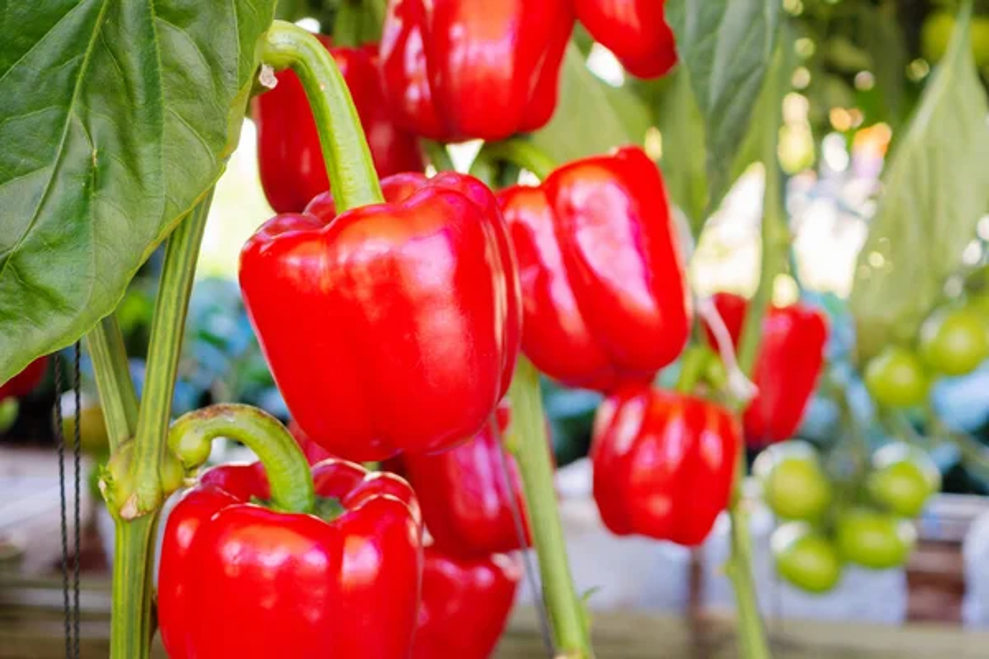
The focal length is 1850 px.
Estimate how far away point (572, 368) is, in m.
0.655
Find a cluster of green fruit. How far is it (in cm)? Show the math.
Location: (843, 518)
Edges: (773, 532), (940, 488)
Size in pixels = sqrt((940 - 773)^2 + (532 - 488)^2) = 173 px
Real size: about 10.5 cm
Distance = focal length * real size / size in pixels = 1850 * 10.5 / 173 = 112.3 cm
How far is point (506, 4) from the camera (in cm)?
62.5
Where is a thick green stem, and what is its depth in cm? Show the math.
Location: (327, 112)
Edges: (284, 22), (370, 203)
Size in pixels = sqrt((370 - 284)^2 + (203 - 22)^2) = 200 px
Real size: about 5.9 cm
Distance = focal length * real size / size in pixels = 1850 * 5.9 / 200 = 54.6 cm
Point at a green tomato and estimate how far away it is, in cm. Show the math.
Location: (874, 539)
Edges: (834, 531), (912, 546)
Size in pixels = sqrt((912 - 834)^2 + (546 - 531)^2) = 79 px
Real size: about 4.7 cm
Distance = focal length * real size / size in pixels = 1850 * 4.7 / 79 = 110.1 cm
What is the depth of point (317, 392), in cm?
55.9
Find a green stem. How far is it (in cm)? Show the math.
Location: (165, 356)
Edges: (139, 514), (211, 191)
Size in pixels = sqrt((211 - 139)^2 + (514 - 191)^2) = 331 px
Real size: about 9.2 cm
Distance = focal length * real size / size in pixels = 1850 * 9.2 / 331 = 51.4 cm
